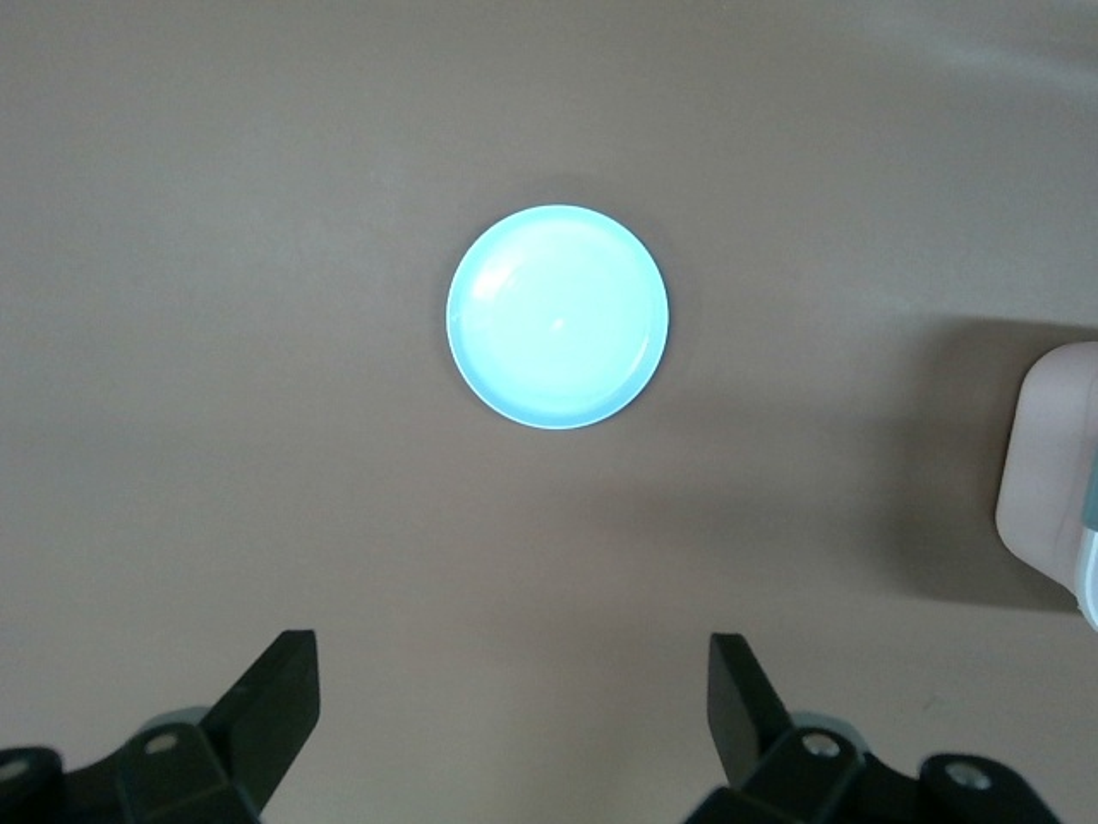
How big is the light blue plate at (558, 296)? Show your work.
True size ≈ 18.5 cm
Opposite edges: (557, 206), (557, 428)
Apparent size = 428 - 206 = 222 px
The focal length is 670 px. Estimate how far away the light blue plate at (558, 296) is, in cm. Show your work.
Distance from the camera = focal length * true size / apparent size = 670 * 18.5 / 222 = 55.8 cm
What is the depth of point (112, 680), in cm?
62.8
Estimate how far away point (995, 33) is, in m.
0.539
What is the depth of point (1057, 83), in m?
0.544
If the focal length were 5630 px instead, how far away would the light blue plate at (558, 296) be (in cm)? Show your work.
Distance from the camera = focal length * true size / apparent size = 5630 * 18.5 / 222 = 469.2 cm
